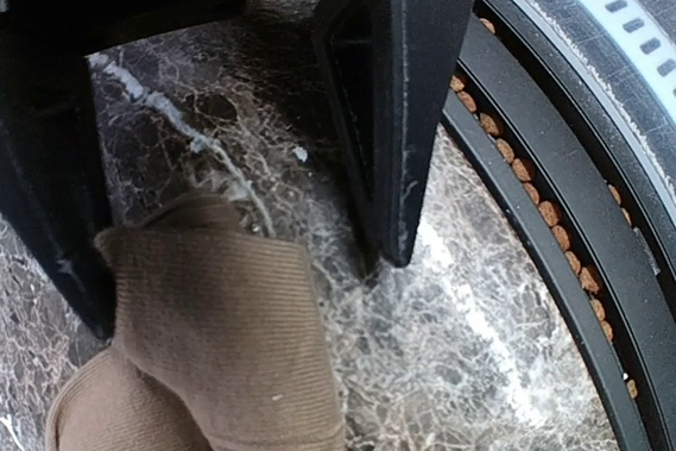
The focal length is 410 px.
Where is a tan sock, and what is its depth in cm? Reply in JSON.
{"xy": [218, 315], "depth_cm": 8.0}
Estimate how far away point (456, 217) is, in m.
0.108
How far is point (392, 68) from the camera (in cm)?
6.2
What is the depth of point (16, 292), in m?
0.123
